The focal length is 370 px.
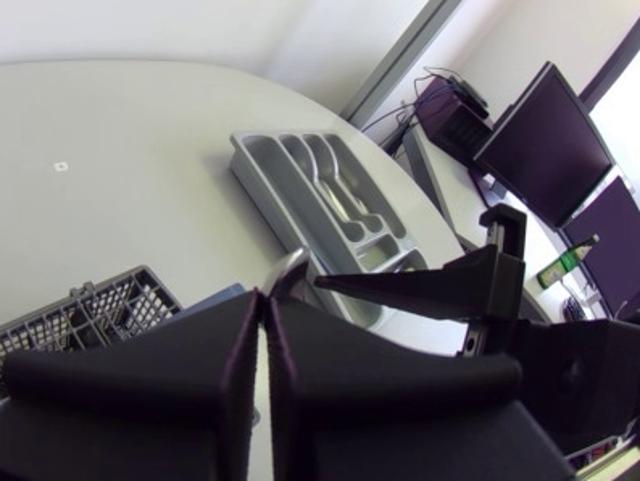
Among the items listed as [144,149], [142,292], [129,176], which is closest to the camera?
[142,292]

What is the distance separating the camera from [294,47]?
91.0 cm

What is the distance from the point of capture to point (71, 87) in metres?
0.453

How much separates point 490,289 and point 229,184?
469mm

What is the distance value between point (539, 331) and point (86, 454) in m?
0.165

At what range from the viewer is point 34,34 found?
40.2cm

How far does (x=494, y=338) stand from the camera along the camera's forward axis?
15.2cm

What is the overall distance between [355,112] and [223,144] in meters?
0.495

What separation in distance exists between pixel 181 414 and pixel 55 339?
218 mm

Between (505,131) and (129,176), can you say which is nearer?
(129,176)

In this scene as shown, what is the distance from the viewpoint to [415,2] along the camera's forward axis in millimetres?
1051

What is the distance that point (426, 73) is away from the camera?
1.389 meters

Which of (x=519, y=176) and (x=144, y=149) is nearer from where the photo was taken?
(x=144, y=149)

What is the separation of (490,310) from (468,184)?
126.6 centimetres

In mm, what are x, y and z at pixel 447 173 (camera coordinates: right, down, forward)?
(451, -223, 1214)

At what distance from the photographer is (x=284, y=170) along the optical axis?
23.09 inches

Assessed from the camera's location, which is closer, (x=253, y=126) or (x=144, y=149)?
(x=144, y=149)

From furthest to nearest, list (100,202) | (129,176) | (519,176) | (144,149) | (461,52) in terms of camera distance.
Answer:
(461,52) → (519,176) → (144,149) → (129,176) → (100,202)

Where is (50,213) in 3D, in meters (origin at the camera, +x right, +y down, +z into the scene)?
(-0.307, -0.024, 0.337)

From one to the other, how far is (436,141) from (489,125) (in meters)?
0.239

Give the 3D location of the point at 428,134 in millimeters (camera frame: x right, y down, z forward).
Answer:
(421, -389, 1313)

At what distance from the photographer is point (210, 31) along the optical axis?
2.245 feet

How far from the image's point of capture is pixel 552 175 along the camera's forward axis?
1.181 meters
